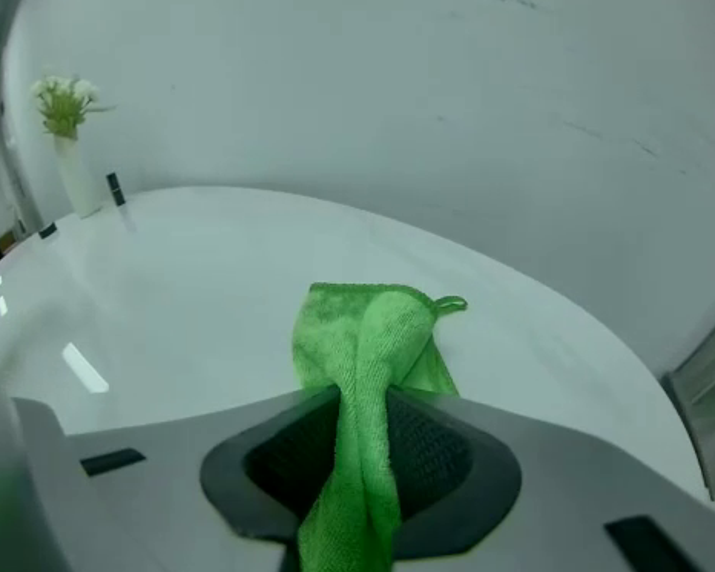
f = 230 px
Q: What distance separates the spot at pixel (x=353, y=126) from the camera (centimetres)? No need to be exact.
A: 29 cm.
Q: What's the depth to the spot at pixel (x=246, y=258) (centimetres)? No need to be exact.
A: 22 cm.
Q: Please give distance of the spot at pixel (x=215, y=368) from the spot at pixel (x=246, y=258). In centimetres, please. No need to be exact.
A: 12 cm.
